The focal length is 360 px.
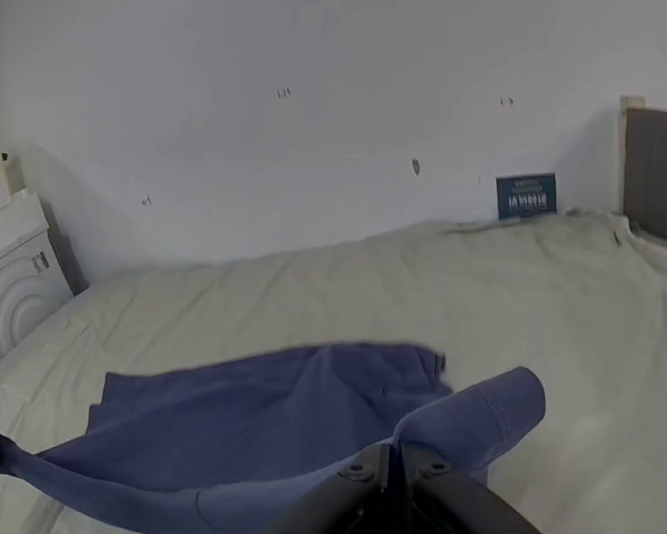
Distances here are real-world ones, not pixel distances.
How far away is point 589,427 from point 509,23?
961 mm

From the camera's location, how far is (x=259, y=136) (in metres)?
1.047

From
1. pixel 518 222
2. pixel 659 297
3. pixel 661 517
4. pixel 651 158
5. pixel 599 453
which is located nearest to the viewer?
pixel 661 517

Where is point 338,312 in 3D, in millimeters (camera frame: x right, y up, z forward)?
(8, -84, 662)

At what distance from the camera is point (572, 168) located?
0.842 meters

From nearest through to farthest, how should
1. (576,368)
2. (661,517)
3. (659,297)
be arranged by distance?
(661,517)
(576,368)
(659,297)

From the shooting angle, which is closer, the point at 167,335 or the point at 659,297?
the point at 659,297

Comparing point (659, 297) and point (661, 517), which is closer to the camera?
point (661, 517)

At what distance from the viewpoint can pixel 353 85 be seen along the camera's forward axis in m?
0.919

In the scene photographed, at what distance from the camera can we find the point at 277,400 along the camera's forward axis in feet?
1.535

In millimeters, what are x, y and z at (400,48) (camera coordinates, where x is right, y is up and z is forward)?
(155, 594, 844)

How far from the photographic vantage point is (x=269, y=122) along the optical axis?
40.22 inches

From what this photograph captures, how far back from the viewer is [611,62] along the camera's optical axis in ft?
2.225

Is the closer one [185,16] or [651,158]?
[651,158]

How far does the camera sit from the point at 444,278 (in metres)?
0.671

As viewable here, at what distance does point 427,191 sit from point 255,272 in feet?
1.762

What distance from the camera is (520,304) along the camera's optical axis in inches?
20.36

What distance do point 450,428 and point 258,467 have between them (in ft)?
1.124

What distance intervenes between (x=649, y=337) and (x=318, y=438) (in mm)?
459

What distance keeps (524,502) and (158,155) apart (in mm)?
1361

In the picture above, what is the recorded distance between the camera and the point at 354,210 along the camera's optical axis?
1.070 meters

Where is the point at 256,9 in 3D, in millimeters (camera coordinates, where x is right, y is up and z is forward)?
(-261, 755, 881)

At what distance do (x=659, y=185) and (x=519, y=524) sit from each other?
33.40 inches
